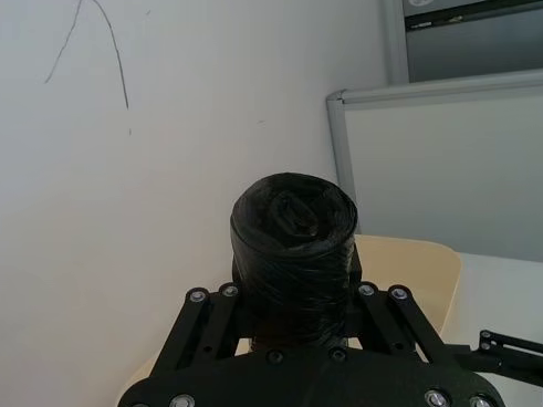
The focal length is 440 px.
Query: Who is nearer to the camera, the surface at (x=446, y=145) or the surface at (x=141, y=121)? Tell me briefly.
Result: The surface at (x=141, y=121).
Query: Quick one: depth of the surface at (x=479, y=269)? No need to be exact. Tell me briefly.
Result: 26 inches, roughly.
Query: How much greater is the camera distance to the surface at (x=530, y=226) than to the surface at (x=158, y=338)? No need to be exact. Tell me briefly.
Result: Around 7 inches, I think.
Query: What is the distance between the camera and the surface at (x=23, y=395)? No need to be exact. Tell me briefly.
Result: 15 inches from the camera.
Query: What's the camera depth reading for the surface at (x=179, y=98)? No need to be exact. Tell me briefly.
Result: 18 inches from the camera.
